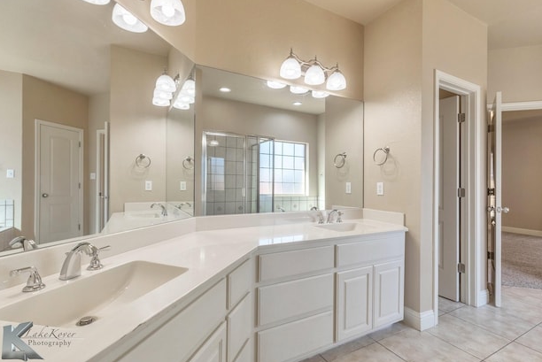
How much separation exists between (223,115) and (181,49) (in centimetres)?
53

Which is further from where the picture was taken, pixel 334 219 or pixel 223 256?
pixel 334 219

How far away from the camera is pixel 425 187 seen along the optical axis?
6.70ft

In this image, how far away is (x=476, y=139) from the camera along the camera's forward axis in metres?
2.38

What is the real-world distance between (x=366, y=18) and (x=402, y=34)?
467mm

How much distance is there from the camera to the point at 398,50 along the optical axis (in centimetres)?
222

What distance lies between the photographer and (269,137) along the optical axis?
2.18 m

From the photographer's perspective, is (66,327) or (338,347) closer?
(66,327)

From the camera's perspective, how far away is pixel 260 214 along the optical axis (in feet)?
6.79

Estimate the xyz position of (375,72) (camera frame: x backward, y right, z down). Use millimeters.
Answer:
(-2434, 1036, -1074)

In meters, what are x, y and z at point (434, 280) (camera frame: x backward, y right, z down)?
(-2.07, 1.37, 0.83)

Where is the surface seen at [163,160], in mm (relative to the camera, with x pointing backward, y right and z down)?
(-1580, -681, -129)

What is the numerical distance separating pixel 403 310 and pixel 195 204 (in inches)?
75.4

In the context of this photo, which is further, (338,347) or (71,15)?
(338,347)

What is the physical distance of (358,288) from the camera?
5.88 ft

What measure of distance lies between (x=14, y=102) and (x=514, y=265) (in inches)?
215

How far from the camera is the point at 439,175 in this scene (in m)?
2.65

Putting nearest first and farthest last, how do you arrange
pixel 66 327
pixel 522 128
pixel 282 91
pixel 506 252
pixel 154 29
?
pixel 66 327, pixel 154 29, pixel 282 91, pixel 506 252, pixel 522 128

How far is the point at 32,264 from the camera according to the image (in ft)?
3.01

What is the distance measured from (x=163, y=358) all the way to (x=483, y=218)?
2.94m

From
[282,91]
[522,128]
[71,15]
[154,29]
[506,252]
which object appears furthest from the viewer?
[522,128]

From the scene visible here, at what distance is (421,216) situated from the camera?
79.4 inches

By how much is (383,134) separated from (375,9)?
46.3 inches
